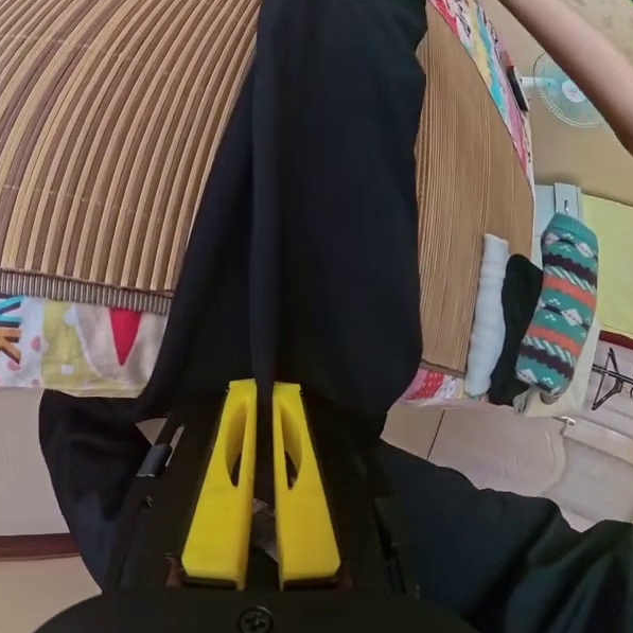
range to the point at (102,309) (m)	0.150
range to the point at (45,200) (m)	0.118
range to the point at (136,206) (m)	0.158
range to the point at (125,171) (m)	0.151
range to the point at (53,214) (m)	0.123
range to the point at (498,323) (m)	0.638
